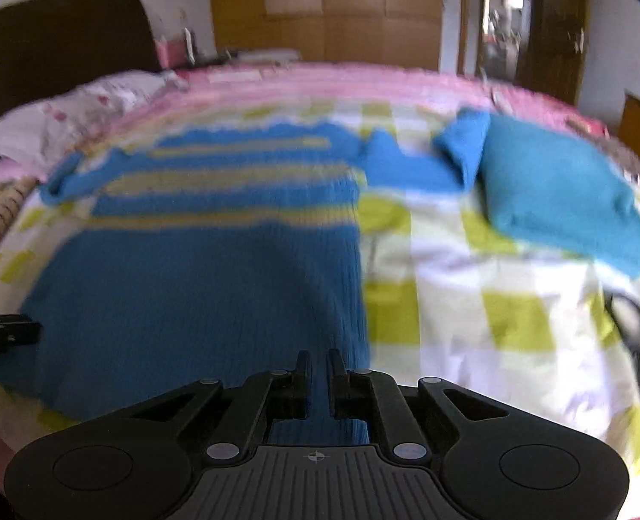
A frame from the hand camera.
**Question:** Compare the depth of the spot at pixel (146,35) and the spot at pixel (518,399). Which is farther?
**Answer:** Probably the spot at pixel (146,35).

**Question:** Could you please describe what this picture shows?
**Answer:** A black two-fingered gripper faces a bed where a knitted garment is laid out flat on a checked sheet, with a teal cloth item to the right and a pillow to the left.

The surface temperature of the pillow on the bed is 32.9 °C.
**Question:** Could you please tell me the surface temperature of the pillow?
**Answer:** 32.9 °C

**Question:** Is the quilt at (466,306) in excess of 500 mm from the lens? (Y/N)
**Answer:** N.

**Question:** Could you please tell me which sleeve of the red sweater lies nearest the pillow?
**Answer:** The sweater spread out on the bed is blue with yellowish stripes, not red, and its left-hand sleeve in the photo is nearest the pillow.

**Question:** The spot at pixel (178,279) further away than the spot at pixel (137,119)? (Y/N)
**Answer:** N.

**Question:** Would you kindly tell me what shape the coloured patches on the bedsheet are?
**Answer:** Roughly square

